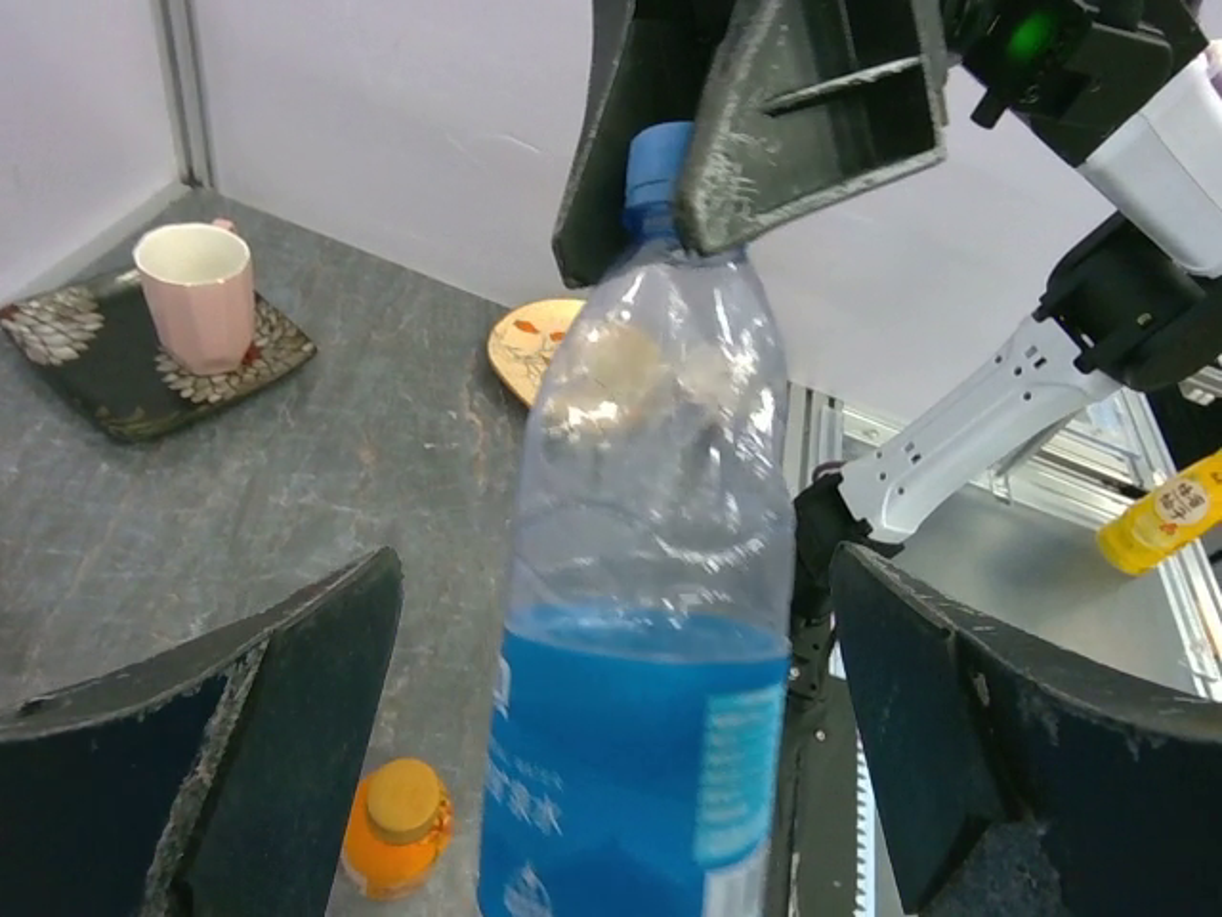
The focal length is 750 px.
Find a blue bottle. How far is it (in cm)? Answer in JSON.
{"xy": [631, 782], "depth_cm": 14.0}
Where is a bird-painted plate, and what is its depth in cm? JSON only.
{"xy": [86, 335], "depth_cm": 65.2}
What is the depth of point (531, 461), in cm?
16.1
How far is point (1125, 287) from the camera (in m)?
0.446
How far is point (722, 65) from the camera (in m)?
0.151
